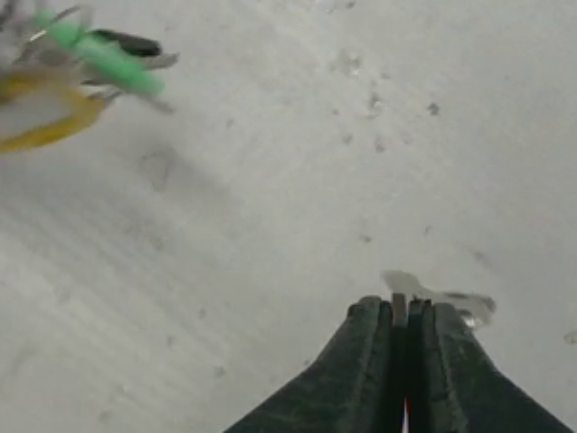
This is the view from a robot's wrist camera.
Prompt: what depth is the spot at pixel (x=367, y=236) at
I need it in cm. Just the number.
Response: 28.6

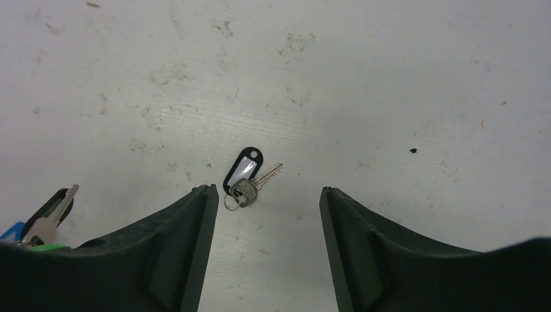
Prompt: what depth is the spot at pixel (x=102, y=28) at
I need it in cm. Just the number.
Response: 26.0

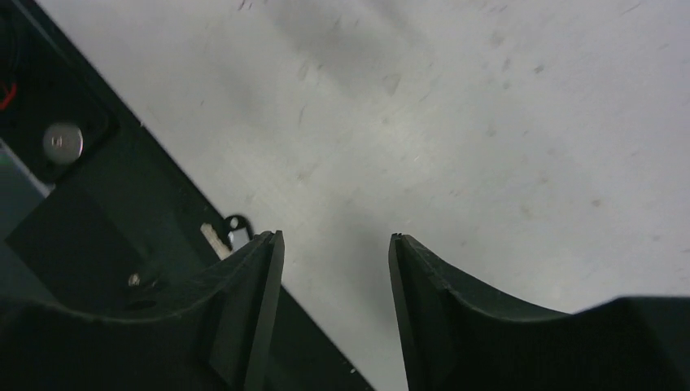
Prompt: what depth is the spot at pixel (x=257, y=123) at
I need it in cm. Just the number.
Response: 24.1

